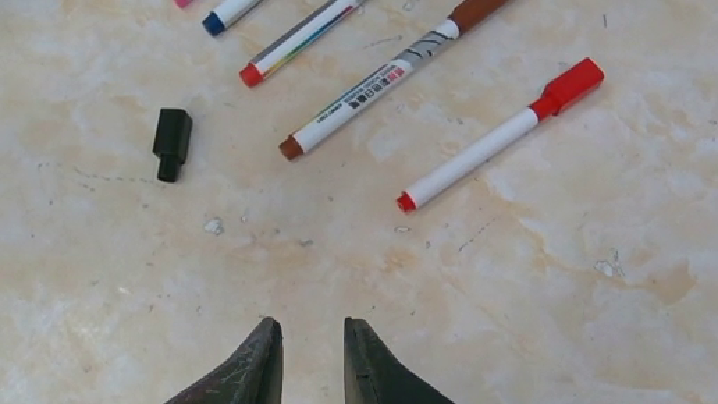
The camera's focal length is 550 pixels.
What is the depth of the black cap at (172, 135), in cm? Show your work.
Actual size ≈ 3.4 cm
Opposite edges: (164, 181), (178, 109)
Size in the image = sqrt((178 - 164)^2 + (181 - 109)^2) = 73 px
Depth = focal length * actual size / size in the image = 550 * 3.4 / 73 = 25.6 cm
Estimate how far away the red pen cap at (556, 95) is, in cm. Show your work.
Actual size ≈ 3.2 cm
Opposite edges: (534, 111), (598, 69)
Size in the image = sqrt((598 - 534)^2 + (111 - 69)^2) = 77 px
Depth = focal length * actual size / size in the image = 550 * 3.2 / 77 = 22.9 cm
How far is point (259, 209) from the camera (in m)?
0.249
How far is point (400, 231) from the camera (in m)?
0.239
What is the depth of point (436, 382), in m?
0.223
